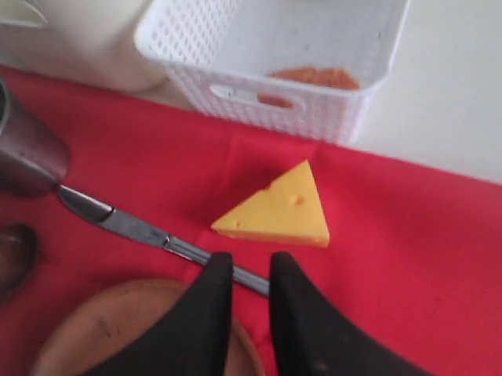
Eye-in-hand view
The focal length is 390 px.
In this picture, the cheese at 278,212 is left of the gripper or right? Right
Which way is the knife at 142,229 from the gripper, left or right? Left
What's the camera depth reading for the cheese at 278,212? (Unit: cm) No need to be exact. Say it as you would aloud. Twenty-three centimetres
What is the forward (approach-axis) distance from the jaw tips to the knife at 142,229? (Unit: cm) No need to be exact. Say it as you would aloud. Fourteen centimetres
